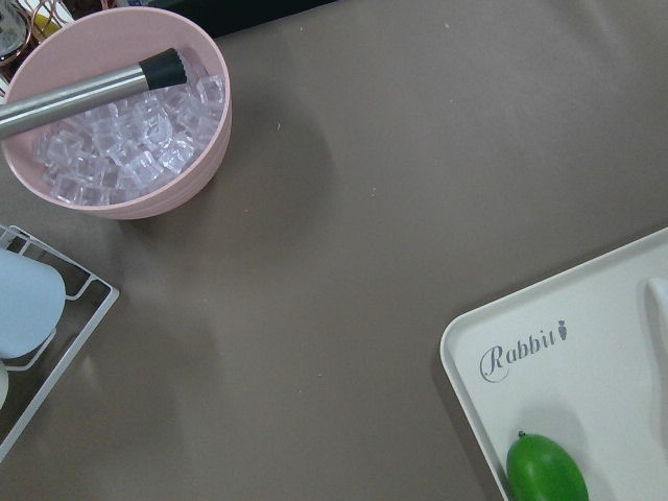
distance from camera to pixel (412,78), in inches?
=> Approximately 20.4 inches.
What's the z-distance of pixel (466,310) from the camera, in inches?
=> The camera is 17.3 inches from pixel (466,310).
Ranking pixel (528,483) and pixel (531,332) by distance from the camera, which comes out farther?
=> Pixel (531,332) sits farther back.
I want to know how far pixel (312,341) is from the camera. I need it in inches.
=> The depth is 17.2 inches.
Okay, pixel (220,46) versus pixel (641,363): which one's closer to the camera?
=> Pixel (641,363) is in front.
